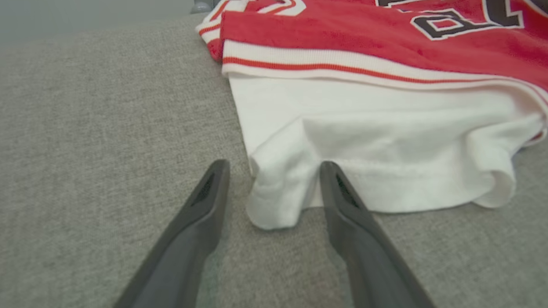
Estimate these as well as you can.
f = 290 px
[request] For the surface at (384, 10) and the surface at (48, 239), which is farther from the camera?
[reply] Between the surface at (384, 10) and the surface at (48, 239), the more distant from the lens is the surface at (384, 10).
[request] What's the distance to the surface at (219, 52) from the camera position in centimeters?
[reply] From the viewpoint of this photo, the surface at (219, 52) is 15.6 cm away.
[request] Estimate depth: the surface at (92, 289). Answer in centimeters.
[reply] Measured from the camera, the surface at (92, 289) is 8.4 cm away.
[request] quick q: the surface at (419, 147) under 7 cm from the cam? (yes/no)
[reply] no
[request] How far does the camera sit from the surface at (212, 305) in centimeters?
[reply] The range from the camera to the surface at (212, 305) is 8.3 cm.
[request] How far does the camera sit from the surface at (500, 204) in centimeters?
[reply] The distance between the lens and the surface at (500, 204) is 10.7 cm.
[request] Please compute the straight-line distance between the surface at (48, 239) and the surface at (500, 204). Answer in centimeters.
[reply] The distance of the surface at (48, 239) from the surface at (500, 204) is about 16.4 cm.
